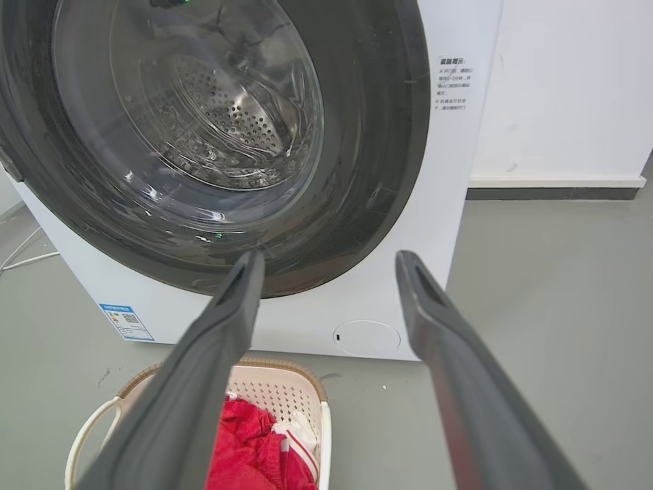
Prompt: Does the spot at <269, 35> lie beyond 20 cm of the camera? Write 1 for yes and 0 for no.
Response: 1

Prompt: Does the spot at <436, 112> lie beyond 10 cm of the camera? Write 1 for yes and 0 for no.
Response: 1

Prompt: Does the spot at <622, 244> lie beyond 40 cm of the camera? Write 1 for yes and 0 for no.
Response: 1

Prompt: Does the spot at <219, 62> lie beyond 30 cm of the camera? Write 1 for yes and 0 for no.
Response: 1

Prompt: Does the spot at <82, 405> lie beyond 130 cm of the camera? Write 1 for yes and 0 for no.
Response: 0

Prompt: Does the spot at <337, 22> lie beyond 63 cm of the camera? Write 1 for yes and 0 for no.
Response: 0

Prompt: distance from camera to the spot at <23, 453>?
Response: 56.0 cm

